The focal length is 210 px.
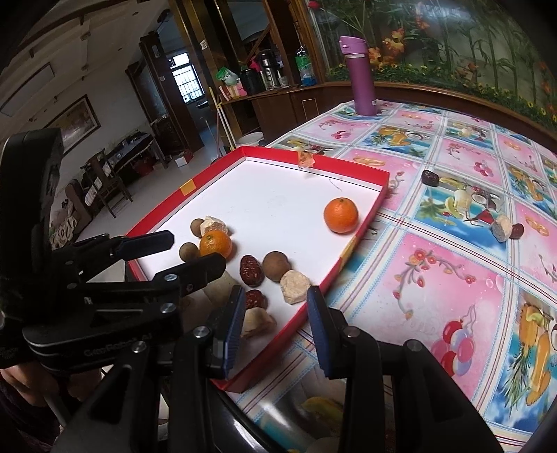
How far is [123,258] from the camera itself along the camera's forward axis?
0.471ft

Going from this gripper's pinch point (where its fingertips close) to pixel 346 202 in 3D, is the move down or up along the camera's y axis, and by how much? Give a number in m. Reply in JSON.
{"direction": "up", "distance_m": 0.067}

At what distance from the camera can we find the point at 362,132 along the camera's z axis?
379mm

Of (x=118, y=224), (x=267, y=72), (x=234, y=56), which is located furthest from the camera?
(x=118, y=224)

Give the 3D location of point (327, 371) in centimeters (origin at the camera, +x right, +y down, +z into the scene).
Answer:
(1.9, 5.0, 6.7)

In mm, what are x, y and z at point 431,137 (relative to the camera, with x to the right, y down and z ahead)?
(304, -191, 305)

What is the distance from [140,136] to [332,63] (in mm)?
3489

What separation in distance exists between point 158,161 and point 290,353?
437.6 centimetres

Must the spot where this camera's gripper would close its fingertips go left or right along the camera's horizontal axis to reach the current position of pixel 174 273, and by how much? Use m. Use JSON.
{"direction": "left", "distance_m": 0.058}

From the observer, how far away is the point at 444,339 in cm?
10.6

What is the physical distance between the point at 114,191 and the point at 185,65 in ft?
11.509

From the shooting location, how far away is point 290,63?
3.914 feet

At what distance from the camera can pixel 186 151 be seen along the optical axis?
308.5cm

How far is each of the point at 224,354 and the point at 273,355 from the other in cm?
7.8

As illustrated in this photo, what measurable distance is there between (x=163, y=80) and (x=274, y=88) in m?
2.457

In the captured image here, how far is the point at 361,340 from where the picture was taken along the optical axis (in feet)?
0.233

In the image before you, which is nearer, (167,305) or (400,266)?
(167,305)

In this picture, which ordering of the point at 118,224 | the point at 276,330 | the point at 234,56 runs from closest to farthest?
the point at 276,330
the point at 234,56
the point at 118,224

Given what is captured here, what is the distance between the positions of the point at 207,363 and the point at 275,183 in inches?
10.13

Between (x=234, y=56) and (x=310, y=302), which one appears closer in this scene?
(x=310, y=302)

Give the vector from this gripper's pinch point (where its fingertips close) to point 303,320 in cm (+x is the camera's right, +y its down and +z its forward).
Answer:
(1.9, 2.5, 1.6)

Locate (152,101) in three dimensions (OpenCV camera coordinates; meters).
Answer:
(-2.563, -2.792, 3.254)

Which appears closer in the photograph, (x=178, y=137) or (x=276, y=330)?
(x=276, y=330)

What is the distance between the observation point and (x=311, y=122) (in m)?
0.451

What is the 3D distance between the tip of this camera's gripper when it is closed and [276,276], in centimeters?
4.0

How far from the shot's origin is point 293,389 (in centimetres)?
11.7

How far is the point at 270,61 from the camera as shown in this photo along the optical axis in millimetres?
1373
